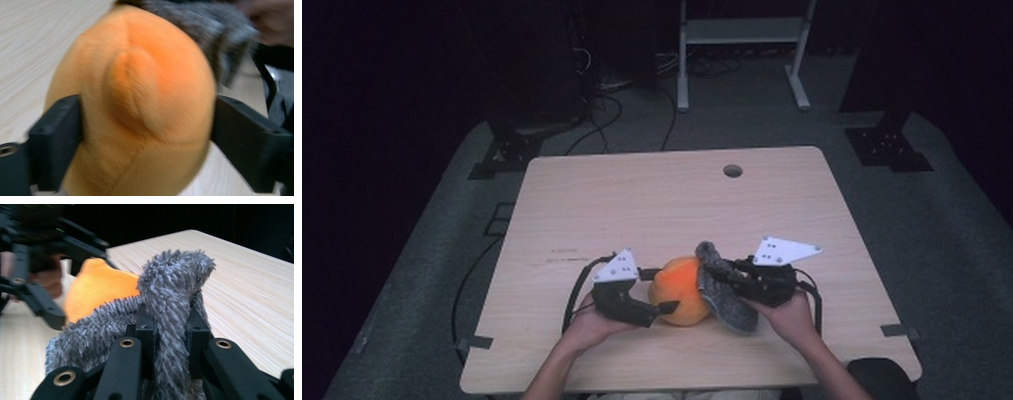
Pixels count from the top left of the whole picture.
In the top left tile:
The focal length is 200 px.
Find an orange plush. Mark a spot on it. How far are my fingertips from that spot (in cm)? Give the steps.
Where the fingertips would meet: pixel (146, 107), depth: about 11.4 cm
Orange plush: pixel (136, 104), depth: about 7.5 cm
Ahead = object depth - fingertip depth = 7.5 - 11.4 = -3.9 cm
Right of the fingertips: about -0.7 cm
Down from the fingertips: about -0.4 cm
Distance = sqrt(ahead^2 + right^2 + down^2) = sqrt((-3.9)^2 + (-0.7)^2 + (-0.4)^2) = 4.0 cm
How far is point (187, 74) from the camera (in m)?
0.096
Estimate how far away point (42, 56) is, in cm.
28.4
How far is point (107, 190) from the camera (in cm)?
8.3
